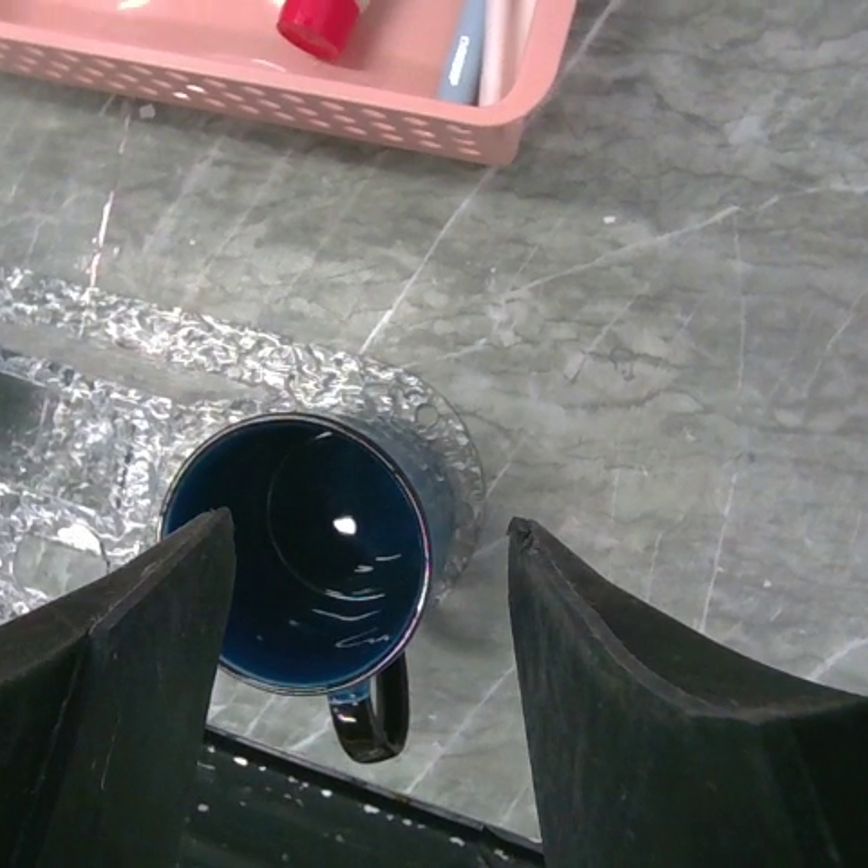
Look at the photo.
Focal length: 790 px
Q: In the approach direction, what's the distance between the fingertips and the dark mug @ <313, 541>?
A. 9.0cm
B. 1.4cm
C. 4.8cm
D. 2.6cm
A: A.
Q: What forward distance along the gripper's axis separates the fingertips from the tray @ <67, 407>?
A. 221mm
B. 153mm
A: B.
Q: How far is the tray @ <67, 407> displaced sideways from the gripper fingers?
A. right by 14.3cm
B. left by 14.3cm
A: B.
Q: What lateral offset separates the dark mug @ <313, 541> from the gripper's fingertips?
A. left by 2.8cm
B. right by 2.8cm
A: A.
